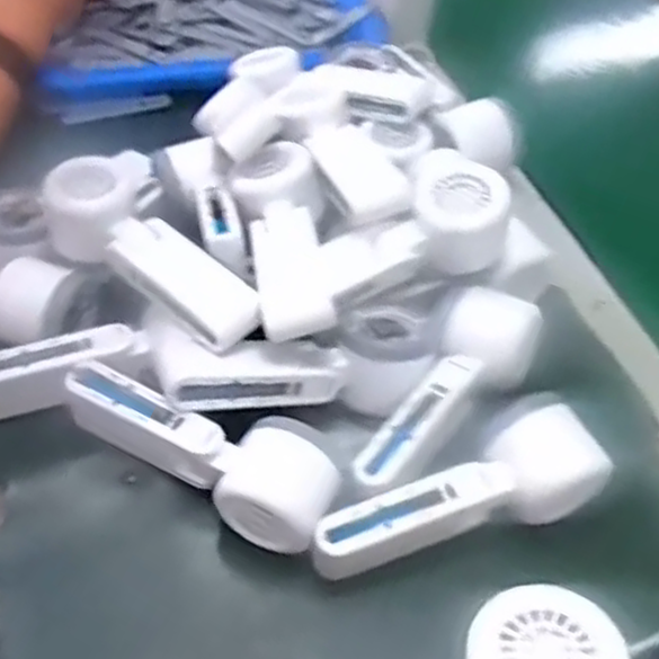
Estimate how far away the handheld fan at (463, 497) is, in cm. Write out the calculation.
Edge pixels: (325, 578), (592, 435)
Real span ≈ 16.1 cm
Span in the image = sqrt((592 - 325)^2 + (578 - 435)^2) = 303 px
Focal length ≈ 840 px
Depth = focal length * real span / span in the image = 840 * 16.1 / 303 = 44.6 cm
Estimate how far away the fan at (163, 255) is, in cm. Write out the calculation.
Edge pixels: (52, 169), (233, 345)
Real span ≈ 15.3 cm
Span in the image = sqrt((233 - 52)^2 + (345 - 169)^2) = 252 px
Depth = focal length * real span / span in the image = 840 * 15.3 / 252 = 51.0 cm
